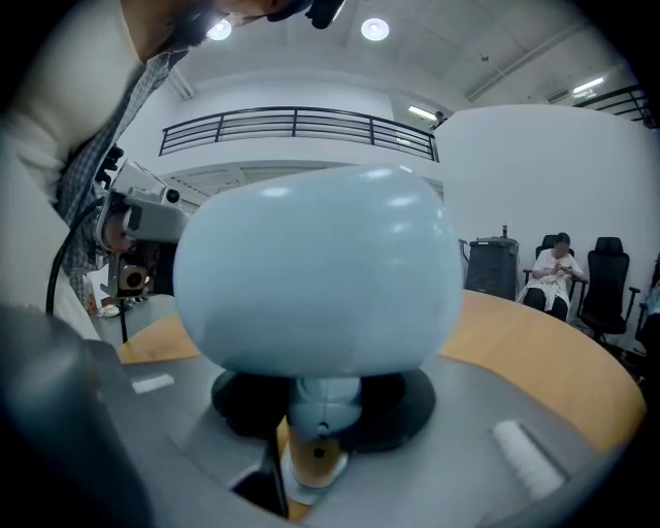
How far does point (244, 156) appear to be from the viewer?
195.1 cm

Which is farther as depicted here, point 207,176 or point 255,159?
point 207,176

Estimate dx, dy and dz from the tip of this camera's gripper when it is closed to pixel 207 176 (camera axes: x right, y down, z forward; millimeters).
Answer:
(-2487, -1756, 2367)

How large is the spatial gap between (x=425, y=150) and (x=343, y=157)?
184.4 cm

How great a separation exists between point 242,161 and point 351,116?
2.038 m

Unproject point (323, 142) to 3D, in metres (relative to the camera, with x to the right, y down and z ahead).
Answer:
(-0.103, -1.818, 2.079)

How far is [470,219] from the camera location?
1884mm

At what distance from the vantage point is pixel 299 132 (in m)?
2.133

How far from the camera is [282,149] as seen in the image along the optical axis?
201.7 centimetres

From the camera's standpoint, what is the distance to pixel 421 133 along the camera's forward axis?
7.774ft

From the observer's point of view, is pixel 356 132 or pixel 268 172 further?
pixel 268 172

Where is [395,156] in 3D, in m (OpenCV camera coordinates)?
(1.107, -1.759, 2.237)

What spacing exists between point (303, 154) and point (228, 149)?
122.7cm

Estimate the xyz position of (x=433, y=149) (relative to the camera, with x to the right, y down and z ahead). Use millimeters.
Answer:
(2112, -2268, 2426)

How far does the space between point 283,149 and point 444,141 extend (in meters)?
2.924

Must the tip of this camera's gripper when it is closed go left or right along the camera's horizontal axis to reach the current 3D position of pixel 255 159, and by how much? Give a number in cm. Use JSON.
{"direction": "left", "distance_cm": 112.2}

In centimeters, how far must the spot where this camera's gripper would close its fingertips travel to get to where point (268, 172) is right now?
329.8

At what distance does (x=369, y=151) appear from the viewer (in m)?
2.180

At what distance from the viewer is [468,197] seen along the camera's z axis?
6.160ft

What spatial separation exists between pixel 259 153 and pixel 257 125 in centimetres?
66.8

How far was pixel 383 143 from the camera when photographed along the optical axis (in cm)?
235.2

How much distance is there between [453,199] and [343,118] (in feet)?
7.845

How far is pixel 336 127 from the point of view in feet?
7.219
